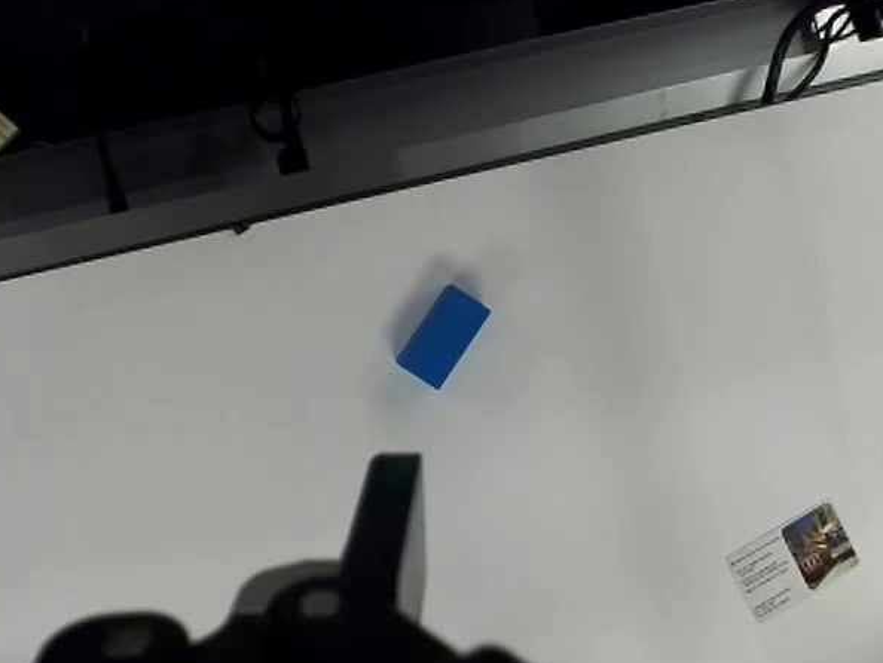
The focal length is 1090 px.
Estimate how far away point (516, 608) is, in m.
0.721
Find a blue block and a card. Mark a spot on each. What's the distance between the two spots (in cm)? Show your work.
Blue block: at (442, 336), depth: about 68.3 cm
Card: at (799, 556), depth: about 74.8 cm
Difference across the image: about 28.3 cm
Depth difference = 74.8 - 68.3 = 6.5 cm
Straight-line distance = sqrt(difference across the image^2 + depth difference^2) = sqrt(28.3^2 + 6.5^2) = 29.0 cm
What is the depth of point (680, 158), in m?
0.712
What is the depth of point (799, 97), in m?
0.722
